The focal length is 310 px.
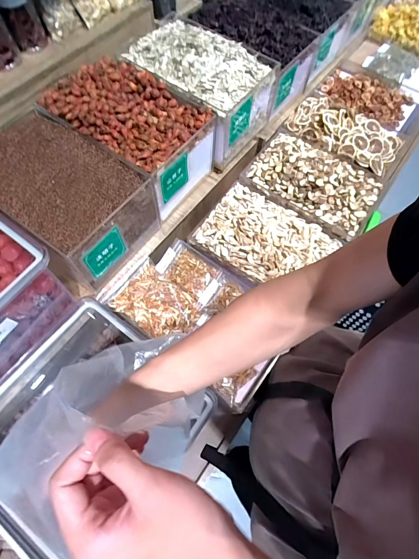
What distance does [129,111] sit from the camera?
23.85 inches

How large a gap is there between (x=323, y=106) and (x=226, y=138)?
1.148 ft

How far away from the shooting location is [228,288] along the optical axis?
620mm

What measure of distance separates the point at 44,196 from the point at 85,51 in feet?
1.280

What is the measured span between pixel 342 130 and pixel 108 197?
619 mm

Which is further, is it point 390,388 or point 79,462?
point 390,388

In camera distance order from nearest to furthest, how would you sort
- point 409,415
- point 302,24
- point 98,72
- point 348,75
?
point 409,415 → point 98,72 → point 302,24 → point 348,75

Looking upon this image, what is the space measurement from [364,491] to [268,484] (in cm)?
19.2

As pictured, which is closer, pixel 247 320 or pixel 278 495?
pixel 247 320

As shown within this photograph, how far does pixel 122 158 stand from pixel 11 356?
0.381 metres

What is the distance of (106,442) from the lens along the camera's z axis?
19.9 centimetres

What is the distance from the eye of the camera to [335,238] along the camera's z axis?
0.689 metres

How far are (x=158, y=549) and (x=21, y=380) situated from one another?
0.462 metres

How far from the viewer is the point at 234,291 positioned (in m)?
0.613

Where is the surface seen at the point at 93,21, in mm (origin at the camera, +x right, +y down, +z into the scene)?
(-241, -535, 641)

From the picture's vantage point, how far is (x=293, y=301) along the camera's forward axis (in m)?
0.320

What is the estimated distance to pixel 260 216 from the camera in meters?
0.667

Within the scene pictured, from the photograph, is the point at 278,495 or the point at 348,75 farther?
the point at 348,75

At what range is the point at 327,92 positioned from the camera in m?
0.931

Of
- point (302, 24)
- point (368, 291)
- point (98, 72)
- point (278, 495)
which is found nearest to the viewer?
point (368, 291)

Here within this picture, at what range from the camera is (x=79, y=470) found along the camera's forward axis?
202mm

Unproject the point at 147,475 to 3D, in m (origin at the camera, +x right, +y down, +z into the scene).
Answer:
(-0.037, 0.118, 0.187)

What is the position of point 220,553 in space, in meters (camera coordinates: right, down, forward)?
(0.007, 0.164, 0.185)
